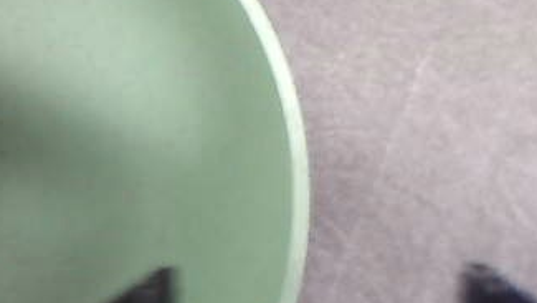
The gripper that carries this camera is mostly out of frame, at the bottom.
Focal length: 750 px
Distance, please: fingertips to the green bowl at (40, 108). 151 millimetres
